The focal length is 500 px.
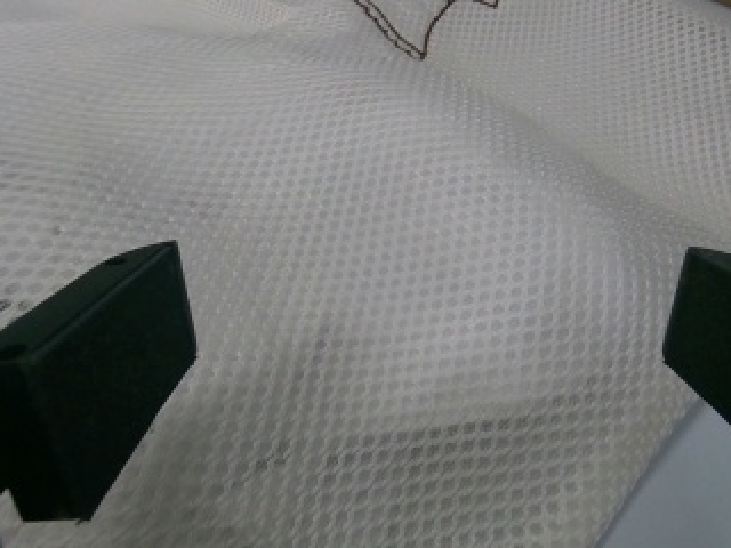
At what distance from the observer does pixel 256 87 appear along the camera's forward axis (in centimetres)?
18.4

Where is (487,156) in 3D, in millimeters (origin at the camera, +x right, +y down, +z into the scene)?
(41, -40, 165)

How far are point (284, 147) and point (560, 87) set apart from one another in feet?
0.412

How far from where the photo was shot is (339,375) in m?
0.135

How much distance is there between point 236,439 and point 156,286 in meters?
0.057

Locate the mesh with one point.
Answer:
[426, 229]

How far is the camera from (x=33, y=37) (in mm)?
195

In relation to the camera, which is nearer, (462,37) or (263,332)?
(263,332)

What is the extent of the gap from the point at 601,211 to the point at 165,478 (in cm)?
14.6

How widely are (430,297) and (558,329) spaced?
37mm

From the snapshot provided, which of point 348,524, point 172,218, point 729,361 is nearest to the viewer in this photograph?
point 729,361

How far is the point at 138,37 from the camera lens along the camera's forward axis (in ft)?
0.672

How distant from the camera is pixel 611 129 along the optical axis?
0.196 metres

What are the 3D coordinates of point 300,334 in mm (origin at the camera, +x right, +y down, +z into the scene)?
(-18, 17, 139)

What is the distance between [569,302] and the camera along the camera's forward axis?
0.139m

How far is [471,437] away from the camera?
0.419 ft

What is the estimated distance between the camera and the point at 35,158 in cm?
15.1

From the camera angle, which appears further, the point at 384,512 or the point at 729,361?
the point at 384,512
